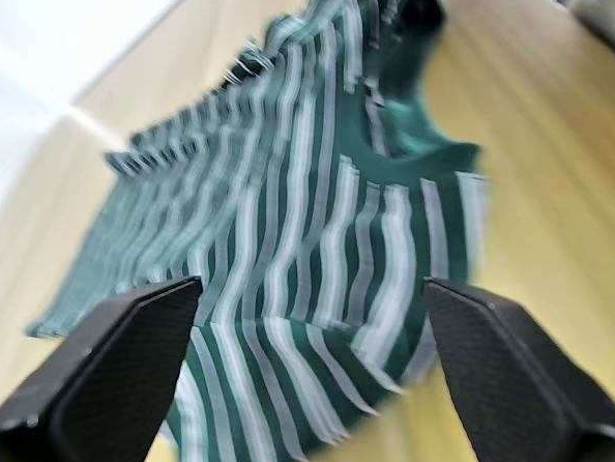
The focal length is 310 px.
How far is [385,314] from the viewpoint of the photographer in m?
0.14

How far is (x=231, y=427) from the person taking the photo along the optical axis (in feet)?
0.51

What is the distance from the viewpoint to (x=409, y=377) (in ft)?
0.43

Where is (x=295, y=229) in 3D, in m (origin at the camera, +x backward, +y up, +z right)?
(-0.195, 0.001, -0.007)

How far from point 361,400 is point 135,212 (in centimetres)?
29.1

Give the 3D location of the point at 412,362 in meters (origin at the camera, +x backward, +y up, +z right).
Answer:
(-0.134, -0.057, 0.046)

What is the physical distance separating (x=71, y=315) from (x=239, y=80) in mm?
280

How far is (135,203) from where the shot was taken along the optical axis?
1.100 feet

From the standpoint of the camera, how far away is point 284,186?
0.22 metres

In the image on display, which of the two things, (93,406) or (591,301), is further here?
(591,301)

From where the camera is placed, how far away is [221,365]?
171 mm

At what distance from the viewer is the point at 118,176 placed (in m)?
0.40

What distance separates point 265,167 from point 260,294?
102 mm

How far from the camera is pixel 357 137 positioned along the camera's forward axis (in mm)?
207

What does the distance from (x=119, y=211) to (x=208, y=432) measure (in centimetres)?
27.3

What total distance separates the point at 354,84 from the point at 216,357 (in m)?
0.20

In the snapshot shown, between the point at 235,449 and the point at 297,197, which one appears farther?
the point at 297,197

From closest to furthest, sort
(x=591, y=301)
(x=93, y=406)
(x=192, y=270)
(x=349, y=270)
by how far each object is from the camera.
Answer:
1. (x=93, y=406)
2. (x=591, y=301)
3. (x=349, y=270)
4. (x=192, y=270)

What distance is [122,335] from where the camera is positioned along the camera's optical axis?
0.06 metres

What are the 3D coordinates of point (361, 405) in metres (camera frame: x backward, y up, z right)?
(-0.135, -0.078, 0.024)

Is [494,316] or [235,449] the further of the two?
[235,449]

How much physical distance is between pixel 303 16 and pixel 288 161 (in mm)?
177

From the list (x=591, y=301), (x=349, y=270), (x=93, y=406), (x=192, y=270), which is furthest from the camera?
(x=192, y=270)
